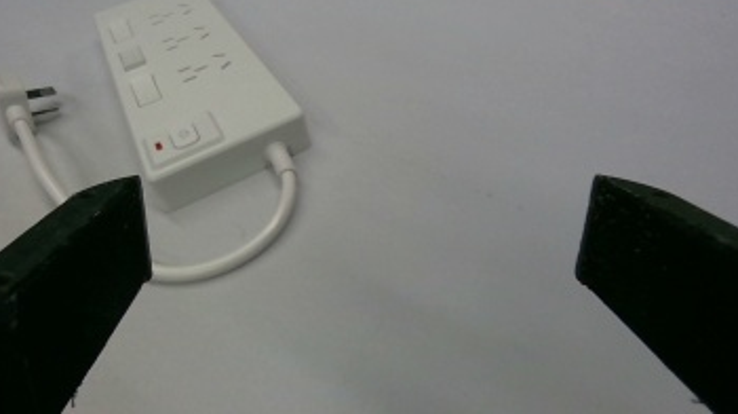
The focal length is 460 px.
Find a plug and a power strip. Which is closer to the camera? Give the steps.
Plug: at (11, 96), depth ≈ 27.7 cm
Power strip: at (209, 108), depth ≈ 25.1 cm
Comparison: 25.1 < 27.7
Closer to the camera: power strip
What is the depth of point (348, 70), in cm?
30.2
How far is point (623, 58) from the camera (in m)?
0.27
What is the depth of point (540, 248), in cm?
19.3
